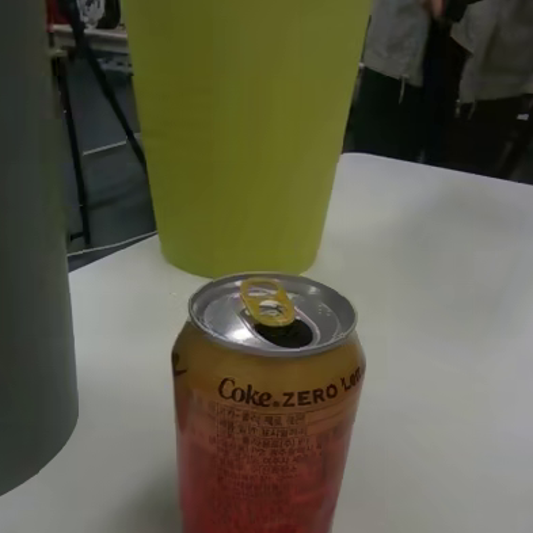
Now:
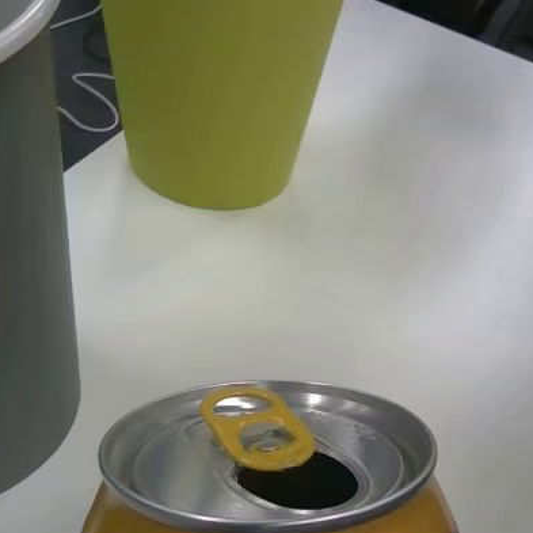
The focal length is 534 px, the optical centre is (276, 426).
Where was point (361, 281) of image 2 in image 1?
[393, 332]
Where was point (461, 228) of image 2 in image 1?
[496, 293]
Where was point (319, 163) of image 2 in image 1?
[344, 251]
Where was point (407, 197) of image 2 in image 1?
[435, 273]
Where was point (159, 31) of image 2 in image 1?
[182, 103]
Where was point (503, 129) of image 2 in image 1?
[526, 229]
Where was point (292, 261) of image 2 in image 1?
hidden
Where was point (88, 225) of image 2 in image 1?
[114, 293]
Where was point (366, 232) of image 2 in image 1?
[396, 297]
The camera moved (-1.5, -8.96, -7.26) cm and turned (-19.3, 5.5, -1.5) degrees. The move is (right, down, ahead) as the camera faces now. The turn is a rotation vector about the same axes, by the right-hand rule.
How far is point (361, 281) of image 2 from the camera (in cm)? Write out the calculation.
In image 1: (393, 332)
Lens distortion: small
Without the rotation = (393, 332) rotated by (19.3, -5.5, 1.5) degrees = (356, 133)
Disparity in y = 133 − 281 = -148 px
Pixels from centre = 133 − 426 = -293 px
Depth = (focal length × move down − pixels from centre × move ahead) / disparity = (534 × (-8.96) − (-293) × (-7.26)) / (-148) = (-4784.64 − 2127.18) / (-148) = -6911.82 / (-148) = 46.7 cm
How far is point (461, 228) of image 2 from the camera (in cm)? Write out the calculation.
In image 1: (496, 293)
Lens distortion: small
Without the rotation = (496, 293) rotated by (19.3, -5.5, 1.5) degrees = (473, 92)
Disparity in y = 92 − 228 = -136 px
Pixels from centre = 92 − 426 = -334 px
Depth = (focal length × move down − pixels from centre × move ahead) / disparity = (534 × (-8.96) − (-334) × (-7.26)) / (-136) = (-4784.64 − 2424.84) / (-136) = -7209.48 / (-136) = 53.0 cm
